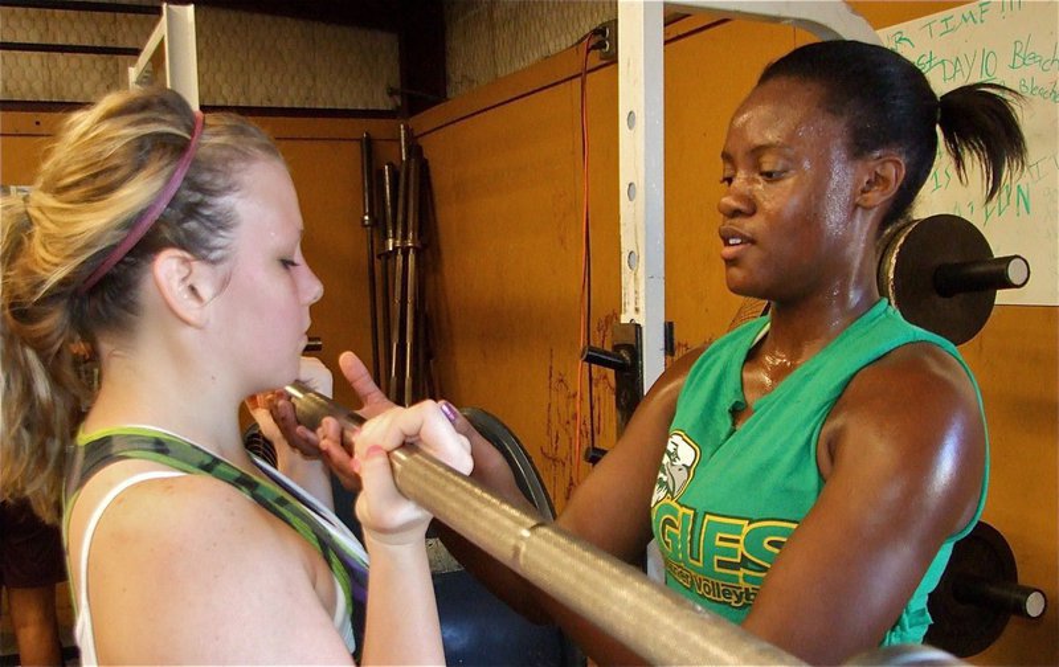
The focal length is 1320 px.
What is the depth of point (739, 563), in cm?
116.8
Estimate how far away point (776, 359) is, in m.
1.294
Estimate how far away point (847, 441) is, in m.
1.106
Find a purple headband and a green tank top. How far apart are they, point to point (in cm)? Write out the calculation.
Purple headband: pixel (150, 212), depth ≈ 109.1 cm
Green tank top: pixel (765, 466), depth ≈ 116.6 cm
Gap in the image plane ≈ 56.8 cm
Depth gap = 116.6 - 109.1 = 7.5 cm
Total distance = √(gap in the image plane² + depth gap²) = √(56.8² + 7.5²) = 57.3 cm
